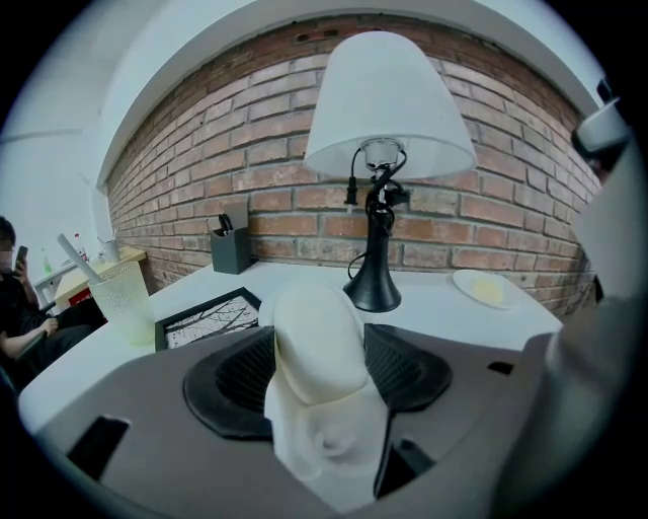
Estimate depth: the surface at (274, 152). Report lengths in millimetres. about 300 mm
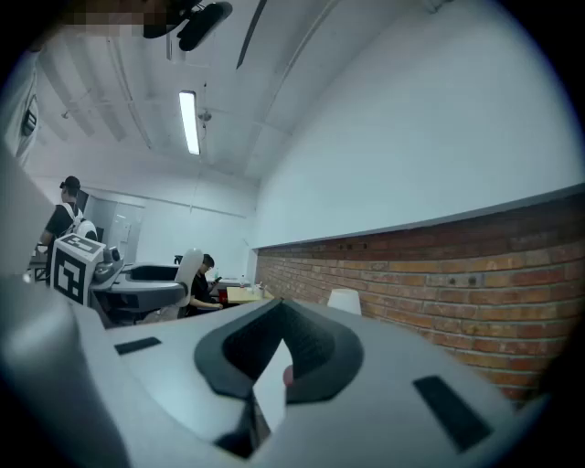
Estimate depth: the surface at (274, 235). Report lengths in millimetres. about 1706 mm
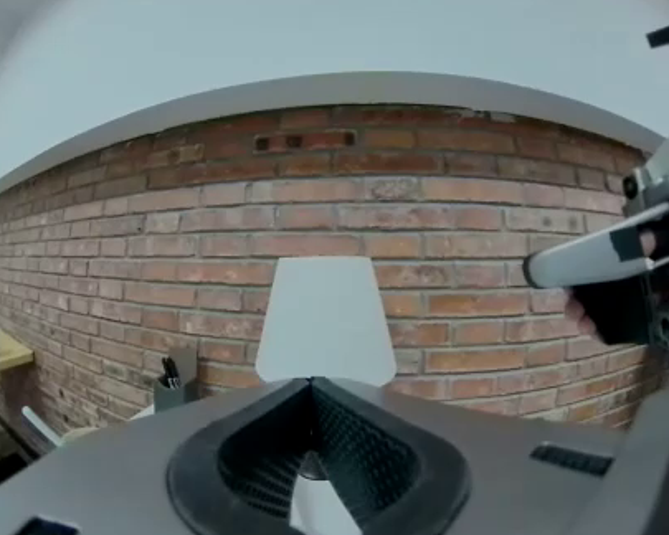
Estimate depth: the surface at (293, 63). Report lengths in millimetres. about 362 mm
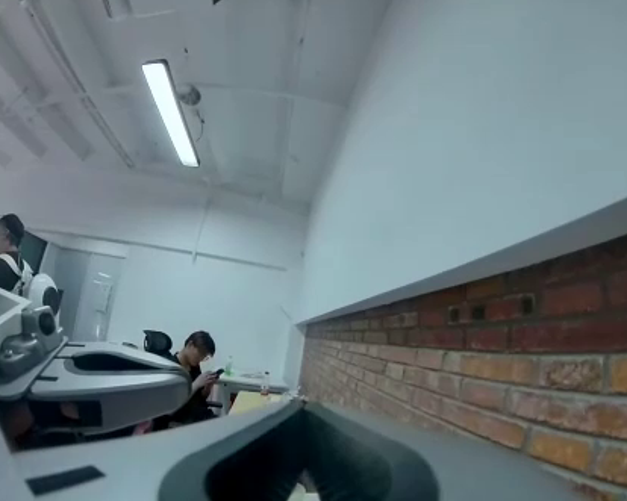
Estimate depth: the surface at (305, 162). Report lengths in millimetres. about 2420 mm
